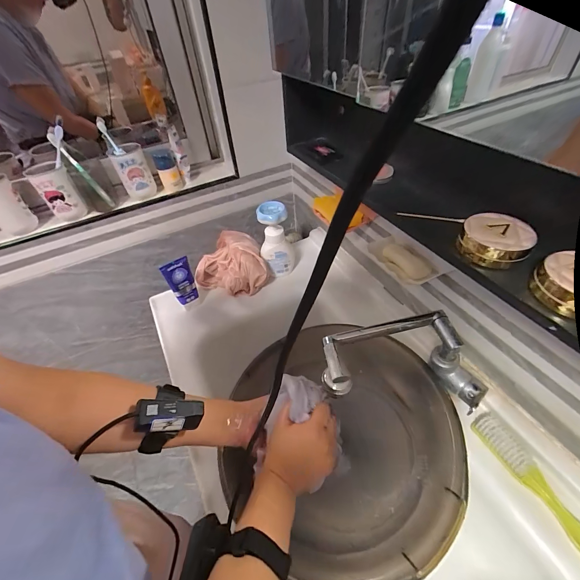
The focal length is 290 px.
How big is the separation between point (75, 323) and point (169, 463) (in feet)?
2.484

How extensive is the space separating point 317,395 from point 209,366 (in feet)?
1.121

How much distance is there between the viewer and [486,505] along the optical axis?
1.518 feet

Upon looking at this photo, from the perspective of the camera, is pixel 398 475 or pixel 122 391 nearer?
pixel 122 391

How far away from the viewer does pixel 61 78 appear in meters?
1.291

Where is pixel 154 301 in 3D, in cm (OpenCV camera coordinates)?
(-33.1, 2.8, 71.7)

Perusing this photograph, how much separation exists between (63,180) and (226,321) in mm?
479

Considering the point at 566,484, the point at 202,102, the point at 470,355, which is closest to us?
the point at 566,484

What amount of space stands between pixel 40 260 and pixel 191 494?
96.5cm

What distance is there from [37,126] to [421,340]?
5.165 feet

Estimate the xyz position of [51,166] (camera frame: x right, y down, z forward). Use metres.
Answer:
(-0.531, -0.274, 0.650)

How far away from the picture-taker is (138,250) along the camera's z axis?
2.650 feet

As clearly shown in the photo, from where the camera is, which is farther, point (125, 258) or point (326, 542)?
point (125, 258)

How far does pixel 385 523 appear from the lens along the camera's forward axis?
0.441 metres

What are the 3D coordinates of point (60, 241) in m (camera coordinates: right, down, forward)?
(-0.558, -0.119, 0.711)

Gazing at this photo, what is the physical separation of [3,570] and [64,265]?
0.743 meters

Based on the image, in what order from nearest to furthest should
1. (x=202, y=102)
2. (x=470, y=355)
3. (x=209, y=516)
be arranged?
(x=209, y=516)
(x=470, y=355)
(x=202, y=102)

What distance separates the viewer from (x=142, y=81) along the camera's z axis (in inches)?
73.66

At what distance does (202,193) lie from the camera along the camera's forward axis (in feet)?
2.643

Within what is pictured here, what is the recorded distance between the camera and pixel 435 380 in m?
0.460

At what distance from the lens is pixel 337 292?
736mm

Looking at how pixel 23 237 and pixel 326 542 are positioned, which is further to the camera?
pixel 23 237

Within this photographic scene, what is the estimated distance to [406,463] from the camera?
0.484 meters
